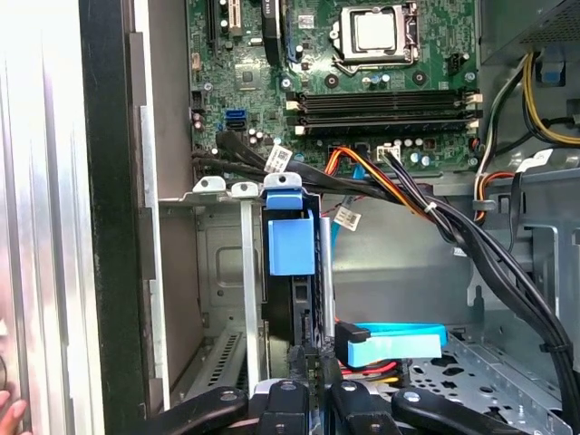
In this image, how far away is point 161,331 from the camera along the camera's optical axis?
0.159 meters

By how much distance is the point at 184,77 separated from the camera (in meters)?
0.290

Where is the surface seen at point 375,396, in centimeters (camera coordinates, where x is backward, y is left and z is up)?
(-10.6, -2.5, -5.2)

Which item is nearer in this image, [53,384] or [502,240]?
[502,240]

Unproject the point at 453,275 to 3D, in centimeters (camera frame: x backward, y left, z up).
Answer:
(-32.9, -15.1, -4.9)

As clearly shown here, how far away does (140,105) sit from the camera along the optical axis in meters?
0.154

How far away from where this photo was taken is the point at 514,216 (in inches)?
9.64

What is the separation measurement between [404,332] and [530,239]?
0.223 metres

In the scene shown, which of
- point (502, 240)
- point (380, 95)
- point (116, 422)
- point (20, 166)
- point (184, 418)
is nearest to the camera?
point (184, 418)

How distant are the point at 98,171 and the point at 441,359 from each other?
0.275 meters

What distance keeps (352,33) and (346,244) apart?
181 millimetres

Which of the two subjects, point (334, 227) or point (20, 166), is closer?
point (334, 227)

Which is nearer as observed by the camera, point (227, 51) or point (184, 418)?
point (184, 418)

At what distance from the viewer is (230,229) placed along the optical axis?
0.323 meters

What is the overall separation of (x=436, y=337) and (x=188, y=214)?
21.1cm

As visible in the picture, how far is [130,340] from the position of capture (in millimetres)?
152

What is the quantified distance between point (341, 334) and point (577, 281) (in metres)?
0.115

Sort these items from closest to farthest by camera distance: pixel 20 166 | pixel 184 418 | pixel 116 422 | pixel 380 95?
pixel 184 418
pixel 116 422
pixel 380 95
pixel 20 166

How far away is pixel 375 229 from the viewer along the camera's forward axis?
1.074ft

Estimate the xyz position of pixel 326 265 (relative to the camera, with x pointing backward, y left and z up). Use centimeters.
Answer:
(-17.8, -1.8, -2.2)

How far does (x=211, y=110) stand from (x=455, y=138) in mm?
211

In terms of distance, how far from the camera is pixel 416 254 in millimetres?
328

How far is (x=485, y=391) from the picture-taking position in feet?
0.754
